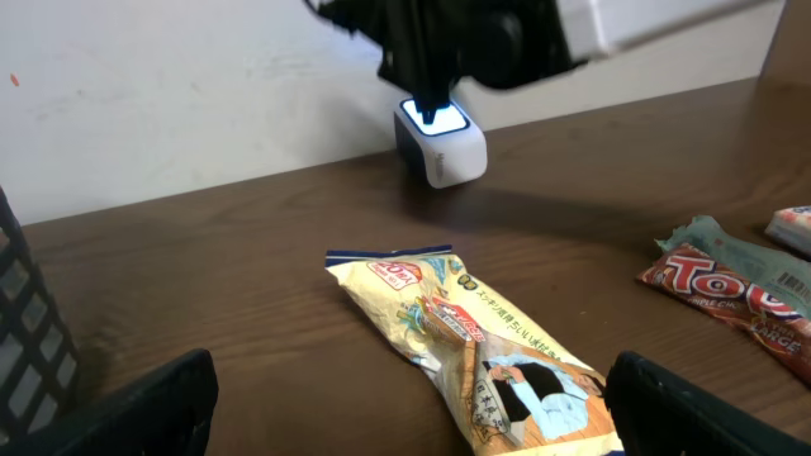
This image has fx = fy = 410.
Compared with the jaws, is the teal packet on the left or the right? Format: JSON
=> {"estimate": "right"}
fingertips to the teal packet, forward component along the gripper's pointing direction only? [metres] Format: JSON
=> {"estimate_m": 0.181}
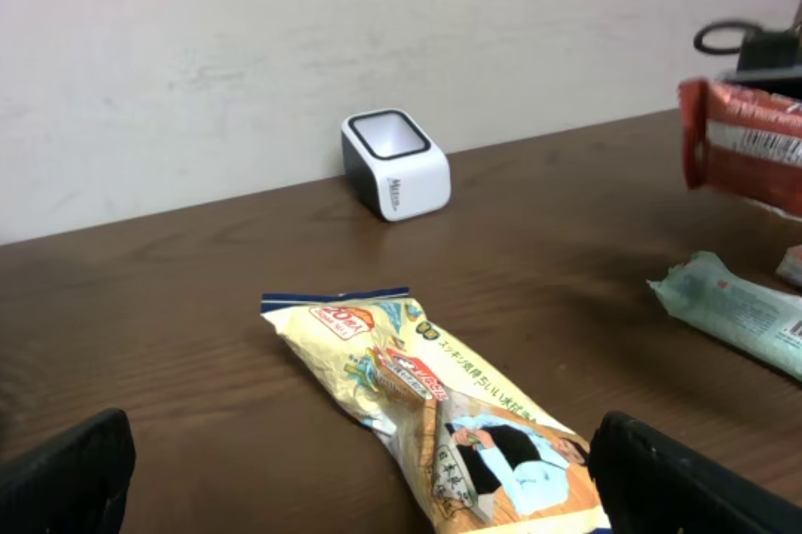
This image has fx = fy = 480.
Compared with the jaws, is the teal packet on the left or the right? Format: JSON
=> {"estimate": "right"}
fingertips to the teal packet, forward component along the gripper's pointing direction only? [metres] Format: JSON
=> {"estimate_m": 0.189}
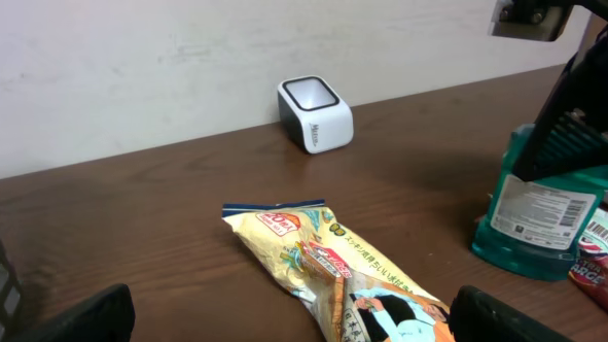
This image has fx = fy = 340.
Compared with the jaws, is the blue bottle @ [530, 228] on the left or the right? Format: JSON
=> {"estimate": "right"}
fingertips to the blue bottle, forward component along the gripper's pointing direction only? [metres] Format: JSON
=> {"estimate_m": 0.157}
